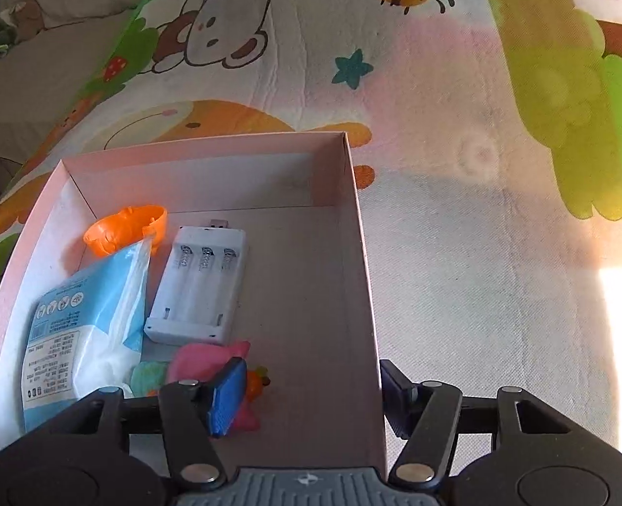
<question>Give me the depth of the spot at column 572, row 212. No need to be exact. Write numbers in words.</question>
<answer>twenty-three centimetres</answer>
<question>Point to a white battery holder. Not visible? Then just say "skip".</question>
<answer>column 198, row 287</answer>
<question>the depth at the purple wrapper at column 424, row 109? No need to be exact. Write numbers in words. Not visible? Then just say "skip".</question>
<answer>skip</answer>
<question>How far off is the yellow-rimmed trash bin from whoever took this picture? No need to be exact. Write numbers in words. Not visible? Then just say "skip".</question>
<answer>skip</answer>
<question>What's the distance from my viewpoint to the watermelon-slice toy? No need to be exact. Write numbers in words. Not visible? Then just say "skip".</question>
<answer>skip</answer>
<question>Do you have the blue packet in sight? Reply YES or NO.</question>
<answer>YES</answer>
<question>Give the depth of the spot at column 349, row 162 relative to the camera. No need to be exact. Write numbers in words.</question>
<answer>eighteen centimetres</answer>
